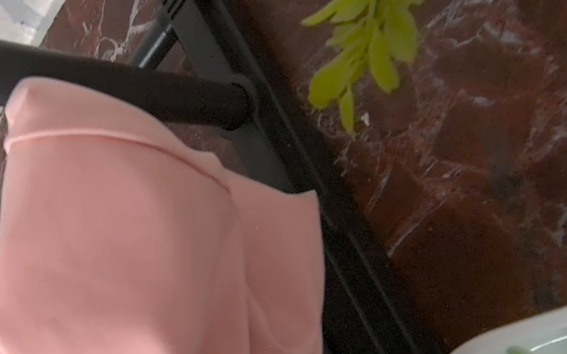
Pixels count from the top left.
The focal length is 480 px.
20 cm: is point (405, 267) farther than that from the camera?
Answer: Yes
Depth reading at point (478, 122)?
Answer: 27.5 cm
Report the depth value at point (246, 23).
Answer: 32.0 cm
